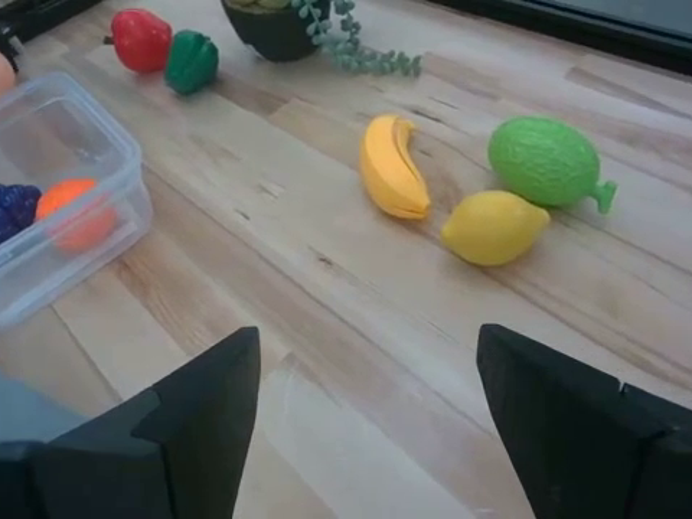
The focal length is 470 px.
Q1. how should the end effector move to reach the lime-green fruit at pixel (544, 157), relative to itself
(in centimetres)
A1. 11.8 centimetres right; 1.6 centimetres up; 18.7 centimetres forward

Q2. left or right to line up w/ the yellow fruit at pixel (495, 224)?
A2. right

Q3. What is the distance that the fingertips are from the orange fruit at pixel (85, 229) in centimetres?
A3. about 25.0 centimetres

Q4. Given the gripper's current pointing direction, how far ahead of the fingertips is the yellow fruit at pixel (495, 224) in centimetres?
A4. about 15.6 centimetres

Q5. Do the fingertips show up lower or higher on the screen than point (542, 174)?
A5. lower

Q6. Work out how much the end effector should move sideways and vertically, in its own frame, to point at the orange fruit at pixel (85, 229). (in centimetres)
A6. 16.4 centimetres left; 2.8 centimetres down

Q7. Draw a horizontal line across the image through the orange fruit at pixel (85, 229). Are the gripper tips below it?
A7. yes

